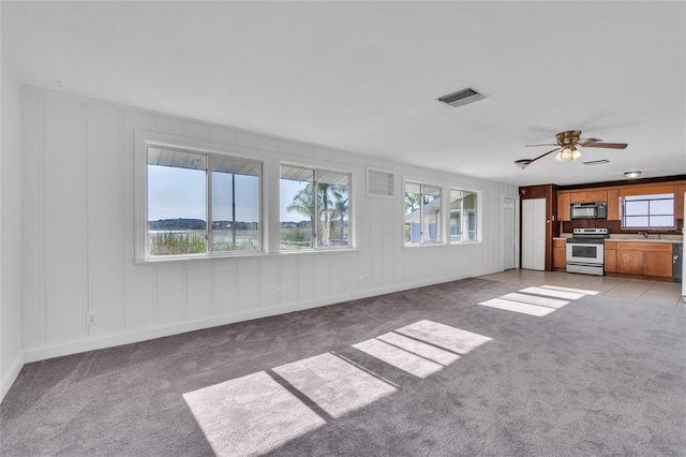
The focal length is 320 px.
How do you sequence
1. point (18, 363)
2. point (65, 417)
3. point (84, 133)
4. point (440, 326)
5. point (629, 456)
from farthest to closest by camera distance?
point (440, 326)
point (84, 133)
point (18, 363)
point (65, 417)
point (629, 456)

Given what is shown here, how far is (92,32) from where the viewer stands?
6.74ft

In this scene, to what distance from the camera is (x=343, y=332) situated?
12.1 ft

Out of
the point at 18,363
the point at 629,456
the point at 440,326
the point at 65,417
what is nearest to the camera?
the point at 629,456

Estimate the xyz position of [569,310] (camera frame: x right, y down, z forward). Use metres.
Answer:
(3.32, 1.20, 4.64)

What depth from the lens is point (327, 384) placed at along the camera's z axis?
2.48 m

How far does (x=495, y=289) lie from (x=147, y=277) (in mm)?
5897

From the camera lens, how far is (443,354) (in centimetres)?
305

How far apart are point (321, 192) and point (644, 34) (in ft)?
12.8

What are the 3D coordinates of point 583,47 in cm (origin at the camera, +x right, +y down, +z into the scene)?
(166, -125, 218)

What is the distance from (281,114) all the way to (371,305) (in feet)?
10.1

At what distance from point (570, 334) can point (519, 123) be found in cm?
251

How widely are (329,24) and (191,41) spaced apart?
0.96 meters

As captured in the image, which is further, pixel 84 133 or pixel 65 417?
pixel 84 133

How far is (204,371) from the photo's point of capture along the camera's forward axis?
8.84 feet

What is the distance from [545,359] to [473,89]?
257 cm

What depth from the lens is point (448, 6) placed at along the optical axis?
1798 mm

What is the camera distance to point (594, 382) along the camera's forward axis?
250cm

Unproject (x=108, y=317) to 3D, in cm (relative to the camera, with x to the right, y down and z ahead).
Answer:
(-236, 89, 318)

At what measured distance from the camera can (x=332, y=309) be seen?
185 inches

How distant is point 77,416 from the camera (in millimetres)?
2041

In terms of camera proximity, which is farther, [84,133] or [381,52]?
[84,133]

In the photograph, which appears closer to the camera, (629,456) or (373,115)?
(629,456)
